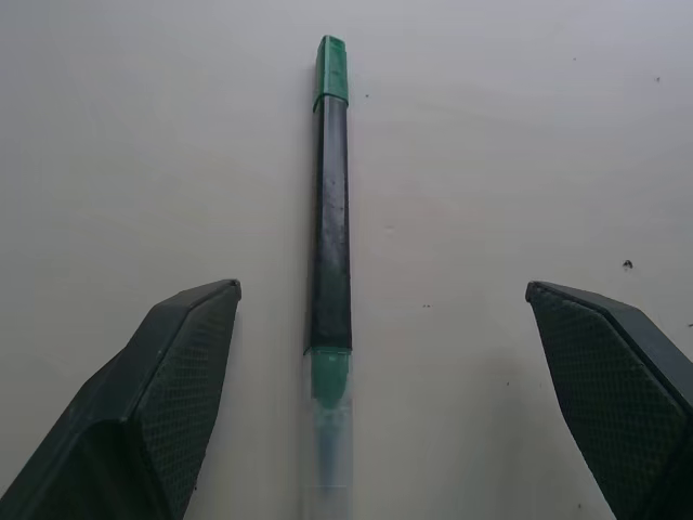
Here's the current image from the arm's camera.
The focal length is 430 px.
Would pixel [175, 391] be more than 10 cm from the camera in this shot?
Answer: No.
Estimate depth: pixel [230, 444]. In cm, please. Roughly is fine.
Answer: 9
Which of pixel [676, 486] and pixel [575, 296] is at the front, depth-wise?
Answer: pixel [676, 486]
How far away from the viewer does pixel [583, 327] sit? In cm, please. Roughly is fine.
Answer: 8
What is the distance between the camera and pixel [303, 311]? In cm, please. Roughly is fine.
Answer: 11
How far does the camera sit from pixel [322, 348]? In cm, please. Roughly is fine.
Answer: 9
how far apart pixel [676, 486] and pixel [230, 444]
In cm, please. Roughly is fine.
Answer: 8
